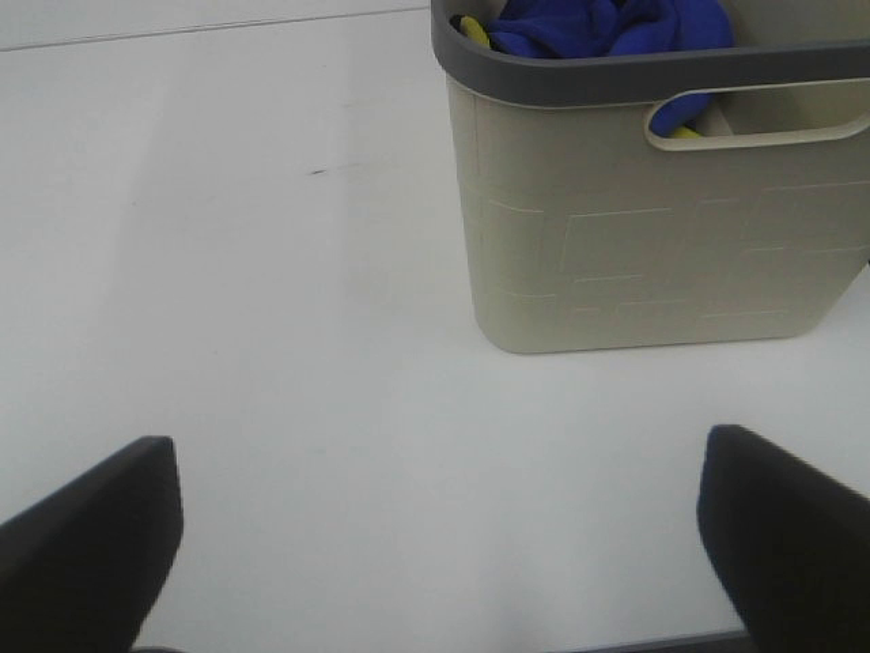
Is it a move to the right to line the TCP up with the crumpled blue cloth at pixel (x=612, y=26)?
Yes

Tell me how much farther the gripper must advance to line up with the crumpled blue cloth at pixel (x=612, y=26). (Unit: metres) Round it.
0.41 m

